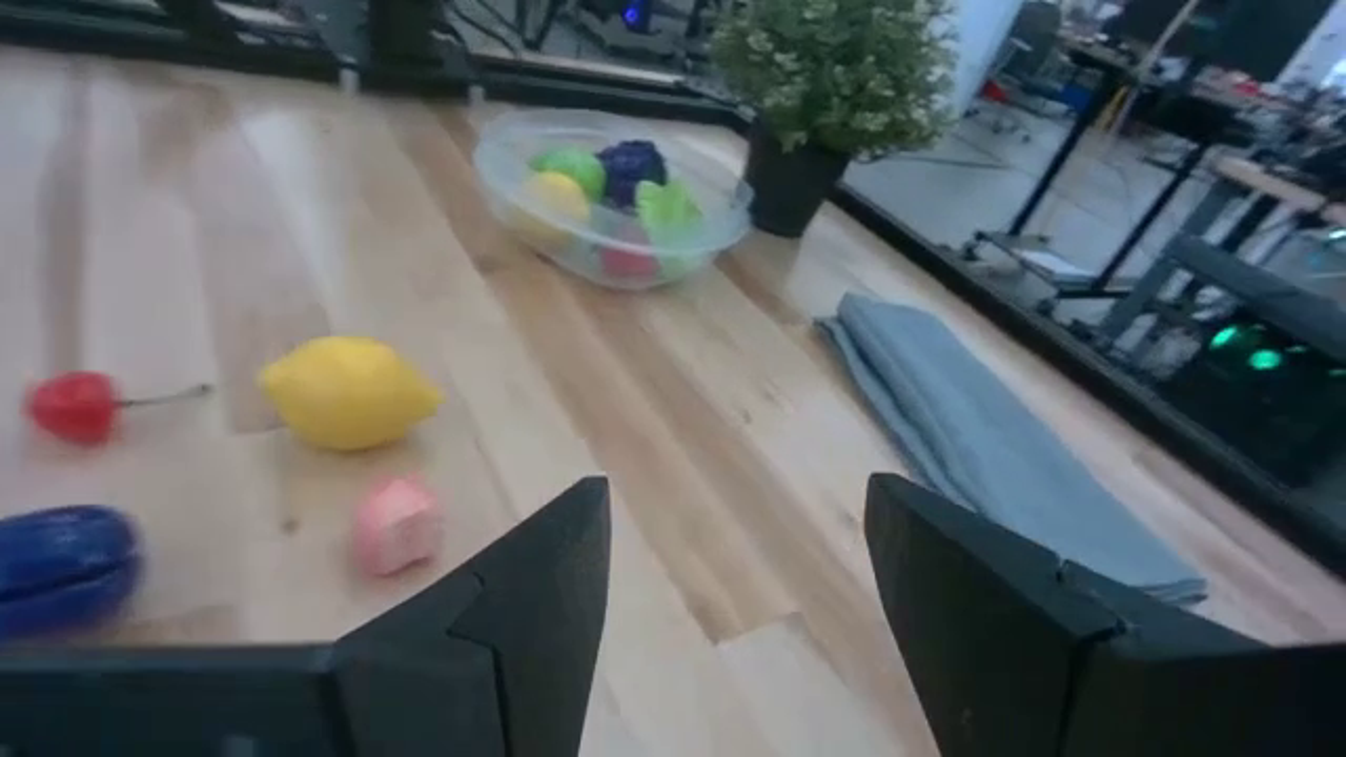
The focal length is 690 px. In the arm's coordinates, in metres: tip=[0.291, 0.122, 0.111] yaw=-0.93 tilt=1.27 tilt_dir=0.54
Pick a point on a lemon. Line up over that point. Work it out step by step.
Lemon: pixel (350, 394)
Spot straight below the gripper: below the image
Gap right in the image ≈ -0.099 m
Gap up in the image ≈ 0.116 m
Image right, in the arm's axes = (cos(yaw), sin(yaw)) = (cos(-0.93), sin(-0.93)) = (0.598, -0.802)
Image up, in the arm's axes = (-sin(yaw), cos(yaw)) = (0.802, 0.598)
Move = gap right · image right + gap up · image up = -0.099 · (0.598, -0.802) + 0.116 · (0.802, 0.598) = (0.034, 0.149) m
Target = tip + move = (0.291, 0.122) + (0.034, 0.149) = (0.325, 0.271) m
Distance to move = √(0.034² + 0.149²) = 0.153 m
Lined up before moving (within 0.02 m)? 0.153 ≥ 0.02, so no
